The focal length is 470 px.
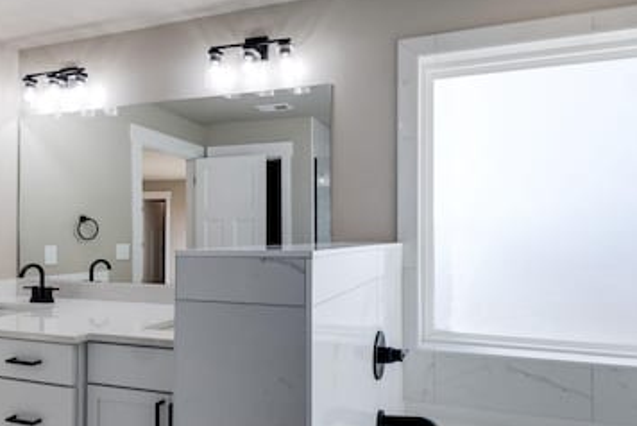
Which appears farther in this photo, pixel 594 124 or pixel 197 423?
pixel 594 124

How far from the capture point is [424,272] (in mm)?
2097

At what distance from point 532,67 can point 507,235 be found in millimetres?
726

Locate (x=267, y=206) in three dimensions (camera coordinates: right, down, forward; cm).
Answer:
(-23, -3, 218)

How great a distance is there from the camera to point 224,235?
7.41 feet

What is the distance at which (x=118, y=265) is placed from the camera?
8.42 feet

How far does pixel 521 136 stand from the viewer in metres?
2.03

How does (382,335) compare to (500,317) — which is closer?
(382,335)

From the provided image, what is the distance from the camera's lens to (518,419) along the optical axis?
1.83m

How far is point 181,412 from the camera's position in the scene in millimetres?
1006

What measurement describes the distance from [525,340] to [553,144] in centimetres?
84

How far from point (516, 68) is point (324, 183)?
96 centimetres

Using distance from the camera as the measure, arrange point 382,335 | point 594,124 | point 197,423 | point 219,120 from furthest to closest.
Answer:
point 219,120 → point 594,124 → point 382,335 → point 197,423

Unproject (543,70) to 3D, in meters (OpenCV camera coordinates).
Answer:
(0.96, -0.60, 2.00)

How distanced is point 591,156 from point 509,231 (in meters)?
0.45

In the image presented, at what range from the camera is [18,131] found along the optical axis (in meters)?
2.87

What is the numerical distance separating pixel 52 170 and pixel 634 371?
9.96ft

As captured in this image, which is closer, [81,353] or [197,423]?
[197,423]

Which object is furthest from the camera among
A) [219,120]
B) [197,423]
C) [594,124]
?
[219,120]

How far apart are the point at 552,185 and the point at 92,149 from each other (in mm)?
2376

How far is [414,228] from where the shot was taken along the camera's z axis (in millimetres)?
2023

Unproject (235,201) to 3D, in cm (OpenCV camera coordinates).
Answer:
(-39, -5, 224)

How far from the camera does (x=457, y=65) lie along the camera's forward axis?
2107 mm
